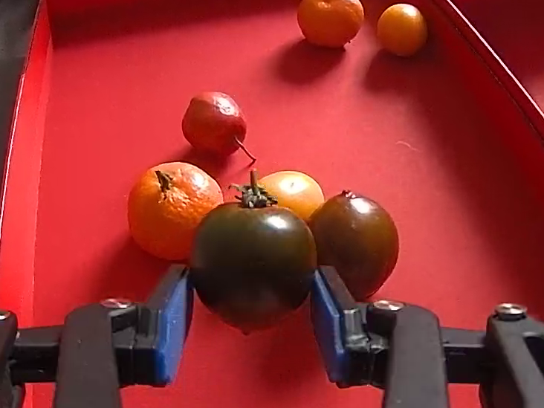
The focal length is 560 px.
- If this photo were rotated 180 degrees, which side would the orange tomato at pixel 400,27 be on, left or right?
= left
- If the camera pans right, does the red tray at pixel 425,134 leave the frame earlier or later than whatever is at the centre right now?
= later
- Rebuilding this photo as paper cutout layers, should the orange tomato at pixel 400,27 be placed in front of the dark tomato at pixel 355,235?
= no
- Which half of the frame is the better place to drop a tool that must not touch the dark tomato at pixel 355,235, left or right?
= left
